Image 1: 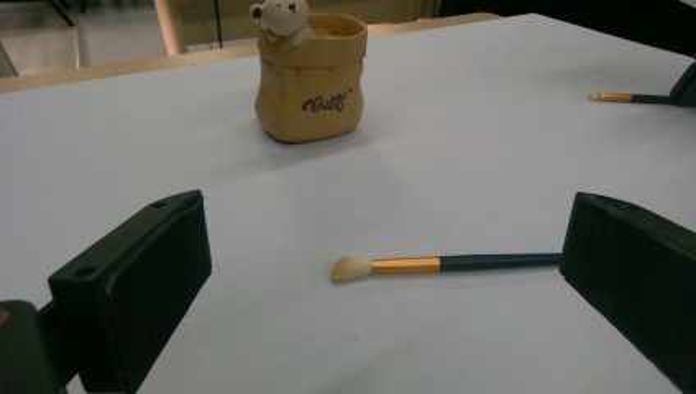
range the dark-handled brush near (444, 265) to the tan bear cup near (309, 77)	148 millimeters
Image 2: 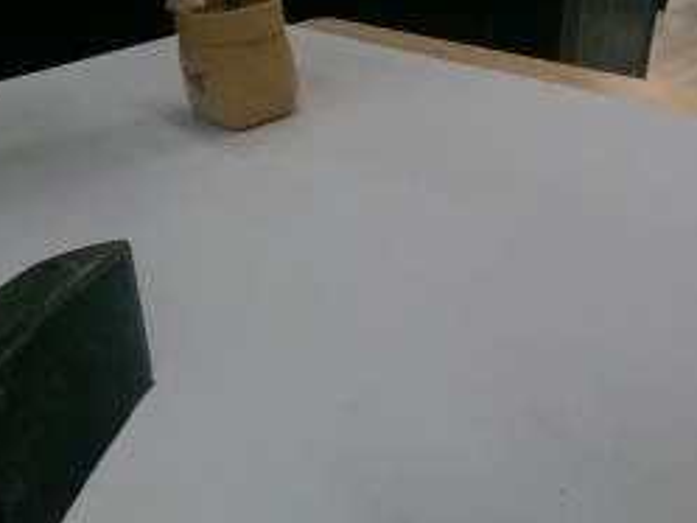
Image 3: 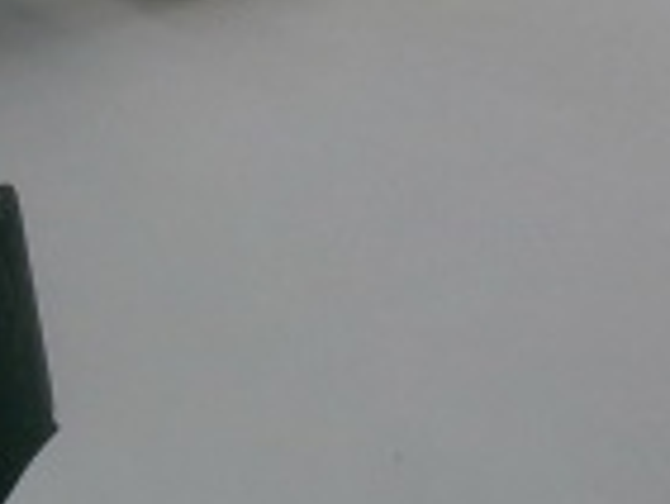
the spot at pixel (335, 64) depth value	361 millimeters
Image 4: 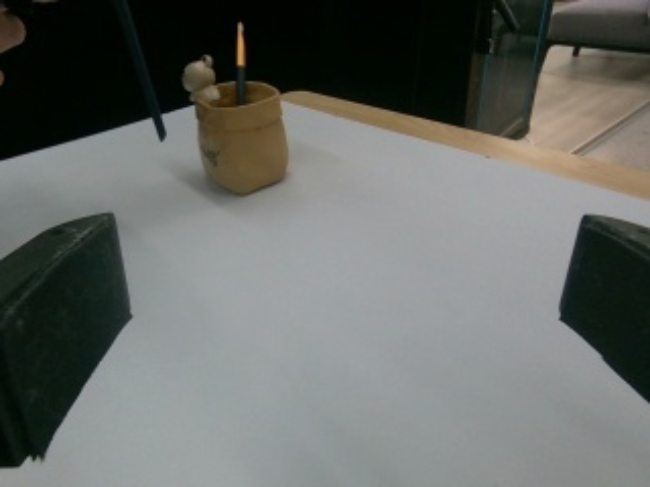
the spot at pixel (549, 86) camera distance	2852 millimeters
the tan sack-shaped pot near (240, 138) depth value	351 millimeters
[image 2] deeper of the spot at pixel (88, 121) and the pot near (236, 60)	The spot at pixel (88, 121)
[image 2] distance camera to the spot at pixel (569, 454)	180 millimeters
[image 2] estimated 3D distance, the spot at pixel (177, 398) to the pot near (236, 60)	249 millimeters
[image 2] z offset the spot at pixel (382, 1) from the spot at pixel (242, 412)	1272 millimeters
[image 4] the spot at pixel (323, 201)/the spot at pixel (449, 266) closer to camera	The spot at pixel (449, 266)
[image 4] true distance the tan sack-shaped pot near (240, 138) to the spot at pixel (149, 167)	146 millimeters
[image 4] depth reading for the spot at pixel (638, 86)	2717 millimeters
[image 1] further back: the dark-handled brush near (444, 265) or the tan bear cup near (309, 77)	The tan bear cup
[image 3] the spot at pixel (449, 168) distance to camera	297 millimeters
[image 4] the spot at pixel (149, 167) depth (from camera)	445 millimeters
